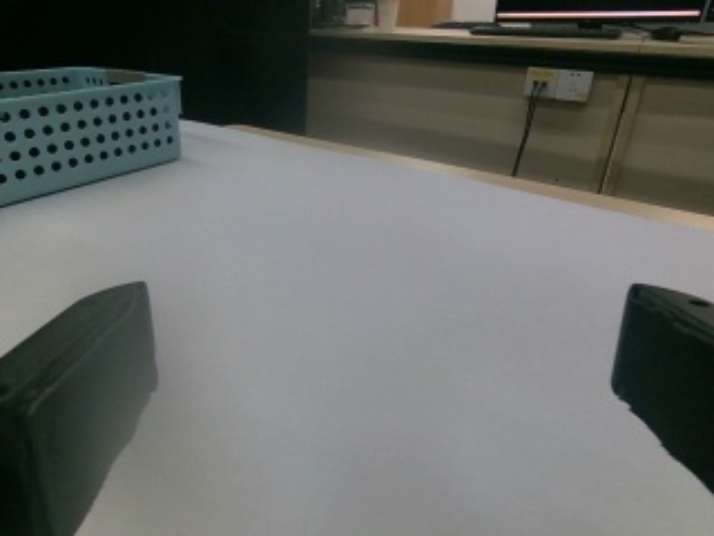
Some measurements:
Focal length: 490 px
Question: Is the blue basket seen at (12, 135) at a shallower depth than the surface at (76, 327)?
Answer: no

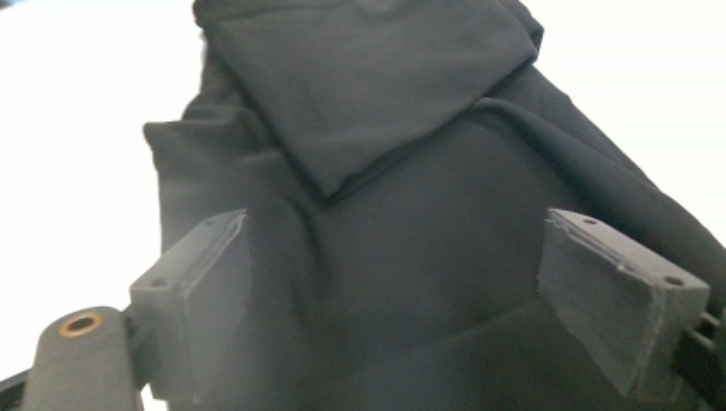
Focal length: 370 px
Question: Is the surface at (350, 24) at a shallower depth than the surface at (365, 192)?
Answer: no

